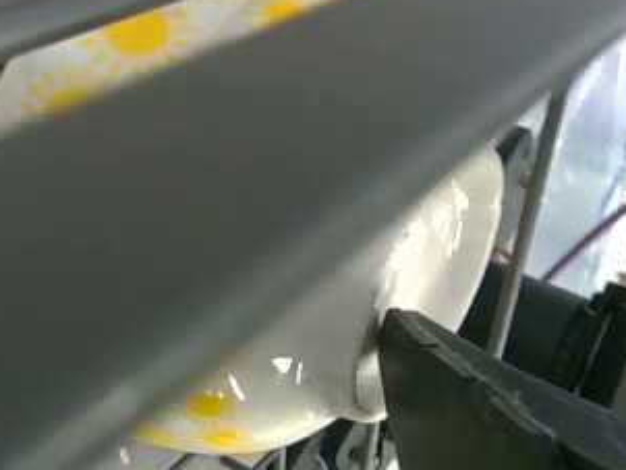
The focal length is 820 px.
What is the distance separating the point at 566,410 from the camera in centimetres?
9.7

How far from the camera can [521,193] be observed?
0.460 meters

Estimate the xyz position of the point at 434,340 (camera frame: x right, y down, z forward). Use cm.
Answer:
(1.7, 1.5, 12.4)

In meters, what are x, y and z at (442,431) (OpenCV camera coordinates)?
(0.017, 0.027, 0.115)

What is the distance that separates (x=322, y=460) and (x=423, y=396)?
26.0 centimetres

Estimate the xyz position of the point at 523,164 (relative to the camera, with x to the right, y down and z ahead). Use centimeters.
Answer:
(10.8, -3.7, 44.5)

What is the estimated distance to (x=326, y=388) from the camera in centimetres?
13.3

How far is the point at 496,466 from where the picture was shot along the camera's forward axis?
0.098 m

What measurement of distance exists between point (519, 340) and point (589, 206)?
322 millimetres

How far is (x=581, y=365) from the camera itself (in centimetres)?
36.9

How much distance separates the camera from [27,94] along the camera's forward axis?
0.115 m

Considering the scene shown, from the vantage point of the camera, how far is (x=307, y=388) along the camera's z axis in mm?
133

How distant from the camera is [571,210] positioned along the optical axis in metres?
0.628

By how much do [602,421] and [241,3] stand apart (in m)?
0.074

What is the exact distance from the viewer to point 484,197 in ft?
0.544
